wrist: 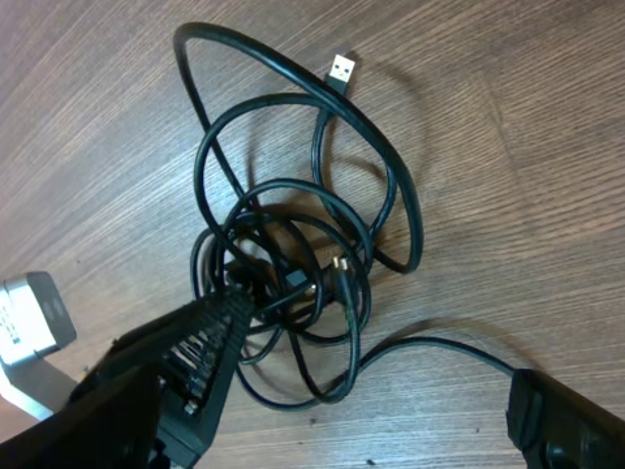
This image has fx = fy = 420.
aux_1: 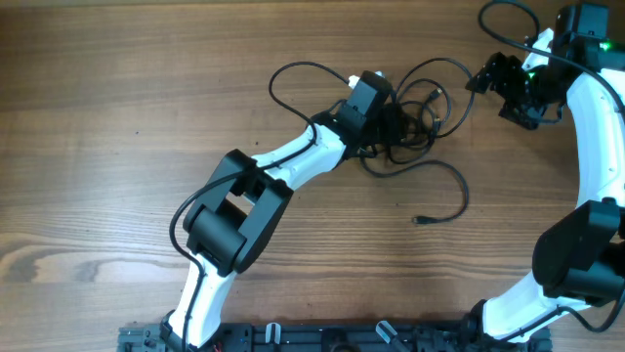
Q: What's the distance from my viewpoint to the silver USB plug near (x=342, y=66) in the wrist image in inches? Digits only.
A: 9.6
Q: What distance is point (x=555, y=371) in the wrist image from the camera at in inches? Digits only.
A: 9.2
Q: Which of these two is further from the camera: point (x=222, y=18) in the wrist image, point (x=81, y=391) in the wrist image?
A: point (x=222, y=18) in the wrist image
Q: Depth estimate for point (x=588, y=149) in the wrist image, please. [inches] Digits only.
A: 7.8
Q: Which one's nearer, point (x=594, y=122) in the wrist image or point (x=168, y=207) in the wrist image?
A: point (x=594, y=122) in the wrist image
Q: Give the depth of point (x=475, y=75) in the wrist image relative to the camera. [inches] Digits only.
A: 8.5
